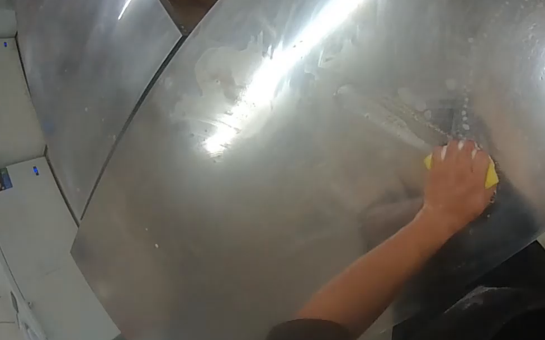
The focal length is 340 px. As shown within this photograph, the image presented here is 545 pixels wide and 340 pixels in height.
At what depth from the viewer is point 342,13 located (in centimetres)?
49.6

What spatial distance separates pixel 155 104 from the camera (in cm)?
69.9

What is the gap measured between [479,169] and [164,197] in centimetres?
60.4

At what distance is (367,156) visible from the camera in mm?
497

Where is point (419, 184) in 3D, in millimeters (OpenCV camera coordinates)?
(216, 20, 473)

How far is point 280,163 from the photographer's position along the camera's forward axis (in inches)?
22.27

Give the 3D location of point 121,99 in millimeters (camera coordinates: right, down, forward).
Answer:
(-366, -164, 747)

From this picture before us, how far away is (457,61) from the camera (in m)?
0.414

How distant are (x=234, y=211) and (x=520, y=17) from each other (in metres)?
0.568

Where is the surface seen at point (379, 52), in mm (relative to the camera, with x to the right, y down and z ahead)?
(150, -175, 469)

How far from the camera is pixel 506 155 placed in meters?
0.404

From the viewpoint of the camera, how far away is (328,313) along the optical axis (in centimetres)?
36.7

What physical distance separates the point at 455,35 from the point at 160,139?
0.580 metres

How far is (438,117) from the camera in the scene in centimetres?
44.2

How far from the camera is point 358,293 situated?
1.180 feet
